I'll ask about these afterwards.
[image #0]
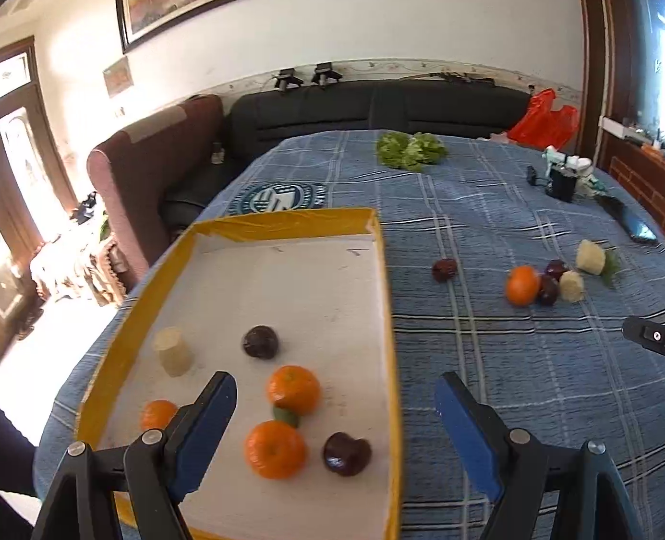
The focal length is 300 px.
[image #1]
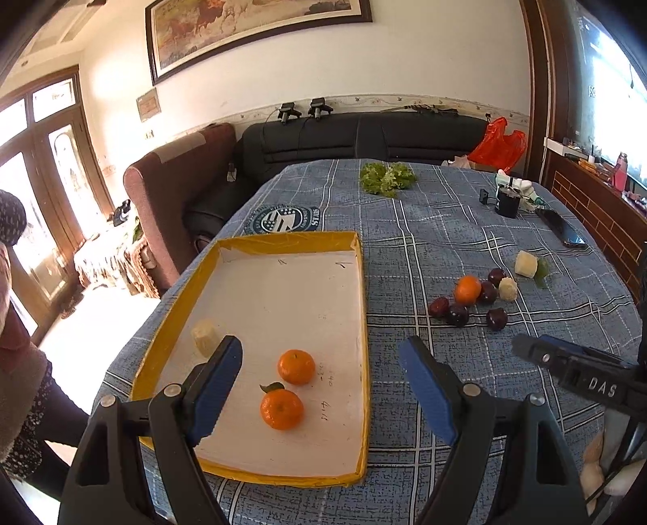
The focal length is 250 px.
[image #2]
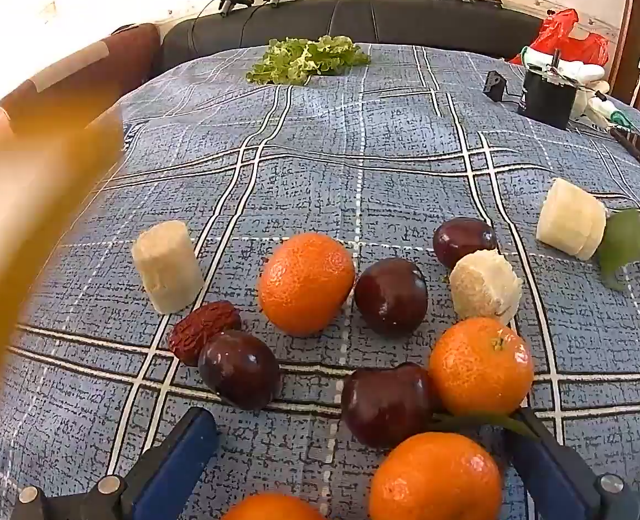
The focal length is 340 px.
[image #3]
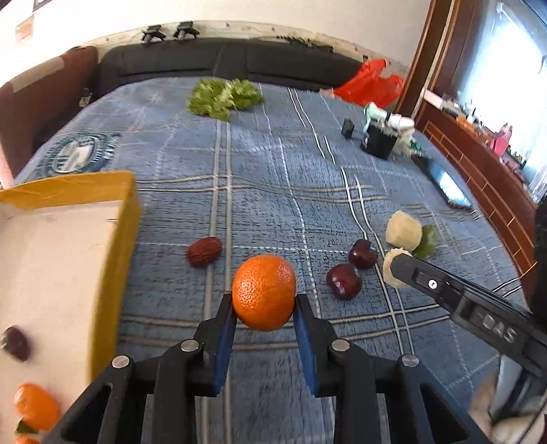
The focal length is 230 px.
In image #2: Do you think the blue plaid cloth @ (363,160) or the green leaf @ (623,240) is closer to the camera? The green leaf is nearer.
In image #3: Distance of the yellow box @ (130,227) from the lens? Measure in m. It's 0.162 m away.
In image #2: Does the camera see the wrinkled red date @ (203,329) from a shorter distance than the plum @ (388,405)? no
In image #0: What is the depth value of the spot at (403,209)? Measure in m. Estimated at 0.373 m.
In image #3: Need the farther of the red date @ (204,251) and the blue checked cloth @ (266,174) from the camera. The farther one is the blue checked cloth.
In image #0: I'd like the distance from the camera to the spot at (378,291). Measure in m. It's about 0.270 m away.
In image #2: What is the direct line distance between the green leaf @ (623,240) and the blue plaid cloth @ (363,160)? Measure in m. Just about 0.164 m.
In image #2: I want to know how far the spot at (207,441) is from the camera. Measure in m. Maybe 0.094 m.
